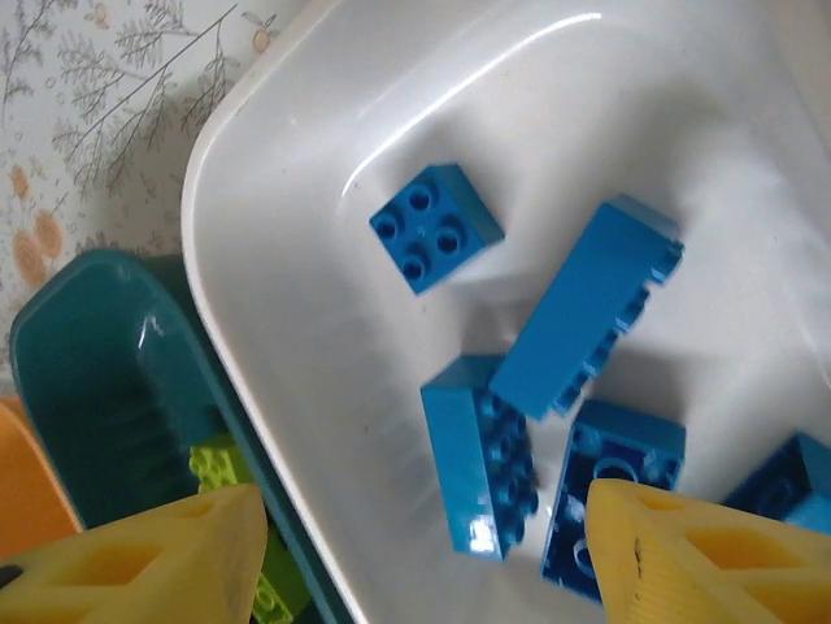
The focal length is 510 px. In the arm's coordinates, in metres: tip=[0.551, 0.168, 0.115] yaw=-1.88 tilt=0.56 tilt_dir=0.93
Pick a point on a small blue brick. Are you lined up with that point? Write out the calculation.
Small blue brick: pixel (481, 442)
Spot straight below the gripper: (536, 383)
Offset right in the picture ≈ -0.018 m
Offset up in the picture ≈ -0.023 m
Picture right, in the arm's axes = (cos(yaw), sin(yaw)) = (cos(-1.88), sin(-1.88)) = (-0.304, -0.953)
Picture up, in the arm's axes = (-sin(yaw), cos(yaw)) = (0.953, -0.304)
Move = offset right · picture right + offset up · picture up = -0.018 · (-0.304, -0.953) + (-0.023) · (0.953, -0.304) = (-0.016, 0.024) m
Goal = tip + move = (0.551, 0.168) + (-0.016, 0.024) = (0.535, 0.192) m
Length of the move = √((-0.016)² + 0.024²) = 0.029 m
Lined up (within 0.02 m)? 0.029 ≥ 0.02, so no
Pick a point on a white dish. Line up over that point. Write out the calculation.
White dish: pixel (566, 104)
Spot straight below the gripper: (536, 383)
Offset right in the picture ≈ -0.003 m
Offset up in the picture ≈ 0.079 m
Picture right, in the arm's axes = (cos(yaw), sin(yaw)) = (cos(-1.88), sin(-1.88)) = (-0.304, -0.953)
Picture up, in the arm's axes = (-sin(yaw), cos(yaw)) = (0.953, -0.304)
Move = offset right · picture right + offset up · picture up = -0.003 · (-0.304, -0.953) + 0.079 · (0.953, -0.304) = (0.076, -0.021) m
Goal = tip + move = (0.551, 0.168) + (0.076, -0.021) = (0.627, 0.147) m
Length of the move = √(0.076² + (-0.021)²) = 0.079 m
Lined up before the move (within 0.02 m)? 0.079 ≥ 0.02, so no
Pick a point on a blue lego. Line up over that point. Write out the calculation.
Blue lego: pixel (436, 224)
Spot straight below the gripper: (536, 383)
Offset right in the picture ≈ -0.038 m
Offset up in the picture ≈ 0.043 m
Picture right, in the arm's axes = (cos(yaw), sin(yaw)) = (cos(-1.88), sin(-1.88)) = (-0.304, -0.953)
Picture up, in the arm's axes = (-sin(yaw), cos(yaw)) = (0.953, -0.304)
Move = offset right · picture right + offset up · picture up = -0.038 · (-0.304, -0.953) + 0.043 · (0.953, -0.304) = (0.053, 0.023) m
Goal = tip + move = (0.551, 0.168) + (0.053, 0.023) = (0.604, 0.191) m
Length of the move = √(0.053² + 0.023²) = 0.058 m
Lined up before the move (within 0.02 m)? 0.058 ≥ 0.02, so no
